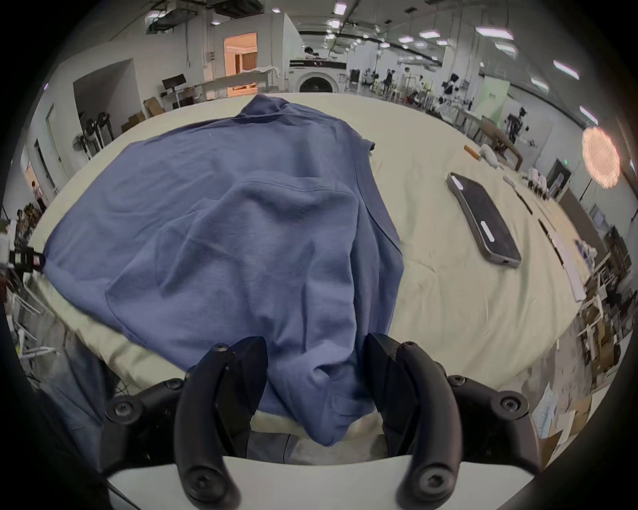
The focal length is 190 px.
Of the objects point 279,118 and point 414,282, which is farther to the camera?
point 279,118

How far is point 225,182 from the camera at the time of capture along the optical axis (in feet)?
0.636

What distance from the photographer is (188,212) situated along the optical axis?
0.167 m

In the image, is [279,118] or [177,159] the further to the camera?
[279,118]

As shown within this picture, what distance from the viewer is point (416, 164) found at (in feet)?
0.829

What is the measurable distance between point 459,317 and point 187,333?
24.6 centimetres

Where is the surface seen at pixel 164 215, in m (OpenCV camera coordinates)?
(-0.178, -0.045, 0.167)

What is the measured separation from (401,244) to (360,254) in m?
0.043

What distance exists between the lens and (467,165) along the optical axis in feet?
1.002

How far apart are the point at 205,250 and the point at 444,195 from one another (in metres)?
0.285

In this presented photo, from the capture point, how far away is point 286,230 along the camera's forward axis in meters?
0.154

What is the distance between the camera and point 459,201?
20.6 centimetres

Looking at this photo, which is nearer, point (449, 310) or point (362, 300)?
point (449, 310)

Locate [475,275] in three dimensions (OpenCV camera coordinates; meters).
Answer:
(0.150, 0.019, 0.141)

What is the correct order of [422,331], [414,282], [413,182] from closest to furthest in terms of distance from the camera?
1. [422,331]
2. [414,282]
3. [413,182]

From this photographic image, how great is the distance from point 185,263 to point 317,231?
115 millimetres

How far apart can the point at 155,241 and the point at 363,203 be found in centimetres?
21.4

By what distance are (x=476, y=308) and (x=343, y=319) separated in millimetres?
120

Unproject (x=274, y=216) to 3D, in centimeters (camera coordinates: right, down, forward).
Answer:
(-3.8, -3.4, 15.9)

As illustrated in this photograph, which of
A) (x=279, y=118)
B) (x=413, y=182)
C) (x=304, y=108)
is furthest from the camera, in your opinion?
(x=304, y=108)

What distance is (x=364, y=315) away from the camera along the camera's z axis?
0.532 ft

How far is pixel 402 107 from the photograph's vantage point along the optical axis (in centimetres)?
72.0

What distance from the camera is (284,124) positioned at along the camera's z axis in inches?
12.18
